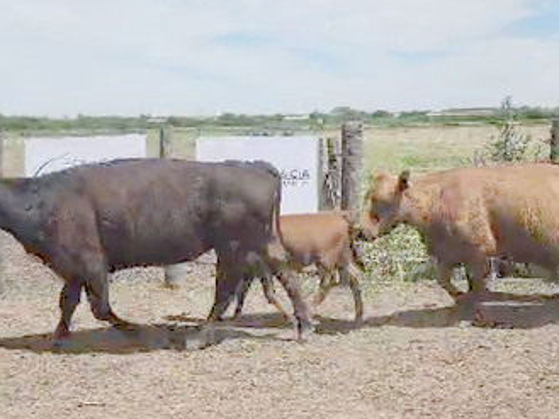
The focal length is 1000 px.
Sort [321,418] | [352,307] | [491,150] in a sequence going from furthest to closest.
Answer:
[491,150] > [352,307] > [321,418]

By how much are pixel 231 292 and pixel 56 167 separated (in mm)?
3326

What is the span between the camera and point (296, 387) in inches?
268

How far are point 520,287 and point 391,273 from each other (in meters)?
1.63

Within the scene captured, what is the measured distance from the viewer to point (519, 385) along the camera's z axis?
21.9ft

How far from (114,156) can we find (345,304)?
3236mm

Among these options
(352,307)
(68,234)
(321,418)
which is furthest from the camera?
(352,307)

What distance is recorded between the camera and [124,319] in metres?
9.85

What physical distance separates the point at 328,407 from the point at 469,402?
0.88m

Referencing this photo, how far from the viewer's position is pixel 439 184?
9.63m

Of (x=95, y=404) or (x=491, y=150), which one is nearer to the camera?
(x=95, y=404)

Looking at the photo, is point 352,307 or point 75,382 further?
point 352,307

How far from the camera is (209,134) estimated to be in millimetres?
12004

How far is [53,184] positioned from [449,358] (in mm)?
3901

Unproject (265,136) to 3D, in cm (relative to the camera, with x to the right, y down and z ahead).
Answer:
(-17, -89, 1215)

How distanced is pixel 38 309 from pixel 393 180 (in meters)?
4.03

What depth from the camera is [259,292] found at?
1173 centimetres

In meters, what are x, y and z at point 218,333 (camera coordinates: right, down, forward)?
(-0.55, 1.11, 8.91)

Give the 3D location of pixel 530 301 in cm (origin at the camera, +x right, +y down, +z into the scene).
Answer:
(265, 97, 1063)

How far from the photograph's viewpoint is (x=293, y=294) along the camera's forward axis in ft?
29.2

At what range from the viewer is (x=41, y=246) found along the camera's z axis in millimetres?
8823

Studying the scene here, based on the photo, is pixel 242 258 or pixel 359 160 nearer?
pixel 242 258

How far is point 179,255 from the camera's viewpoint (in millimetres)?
9002
